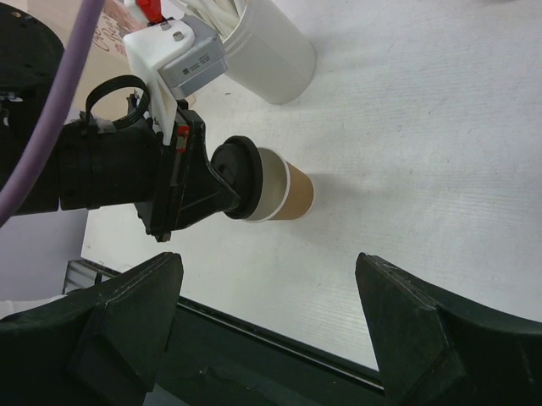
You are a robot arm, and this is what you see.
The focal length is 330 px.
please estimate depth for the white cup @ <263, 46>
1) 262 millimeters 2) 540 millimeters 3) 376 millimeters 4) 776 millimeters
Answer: 3) 376 millimeters
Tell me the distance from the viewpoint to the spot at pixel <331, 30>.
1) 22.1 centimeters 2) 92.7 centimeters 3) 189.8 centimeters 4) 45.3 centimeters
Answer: 4) 45.3 centimeters
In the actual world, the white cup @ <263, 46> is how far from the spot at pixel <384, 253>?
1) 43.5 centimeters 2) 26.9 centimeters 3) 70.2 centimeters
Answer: 2) 26.9 centimeters
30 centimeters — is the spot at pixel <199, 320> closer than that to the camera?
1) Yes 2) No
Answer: 2) No
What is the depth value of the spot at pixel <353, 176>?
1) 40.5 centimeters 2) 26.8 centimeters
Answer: 1) 40.5 centimeters
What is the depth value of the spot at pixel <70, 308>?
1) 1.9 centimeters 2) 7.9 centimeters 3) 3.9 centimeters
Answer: 2) 7.9 centimeters
